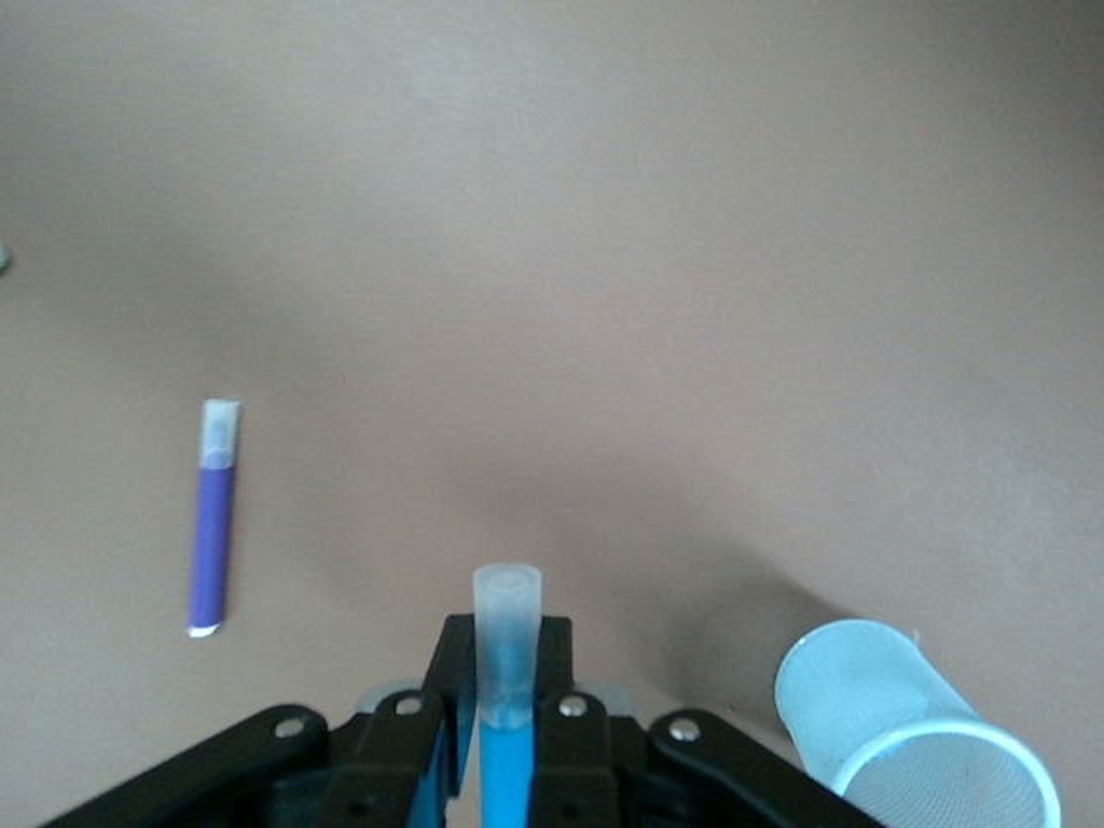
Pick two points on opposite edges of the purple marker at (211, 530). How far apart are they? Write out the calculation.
Physical size ≈ 13.2 cm
Opposite edges: (204, 636), (221, 400)
Apparent size = sqrt((221 - 204)^2 + (636 - 400)^2) = 237 px
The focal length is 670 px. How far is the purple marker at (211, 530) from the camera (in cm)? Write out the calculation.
Depth = focal length * physical size / apparent size = 670 * 13.2 / 237 = 37.3 cm
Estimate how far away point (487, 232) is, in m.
0.33
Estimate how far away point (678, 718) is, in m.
0.11
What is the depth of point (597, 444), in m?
0.34
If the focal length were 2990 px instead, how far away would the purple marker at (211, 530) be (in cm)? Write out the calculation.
Depth = focal length * physical size / apparent size = 2990 * 13.2 / 237 = 166.5 cm
